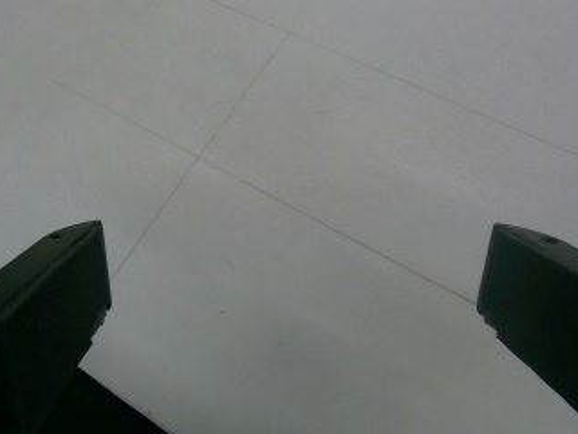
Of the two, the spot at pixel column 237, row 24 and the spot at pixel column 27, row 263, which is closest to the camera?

The spot at pixel column 27, row 263.

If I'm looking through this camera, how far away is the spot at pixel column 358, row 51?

0.222m.

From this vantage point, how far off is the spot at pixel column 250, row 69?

0.216m.

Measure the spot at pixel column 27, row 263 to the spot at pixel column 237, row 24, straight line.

0.201m.

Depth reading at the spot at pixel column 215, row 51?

0.220m.

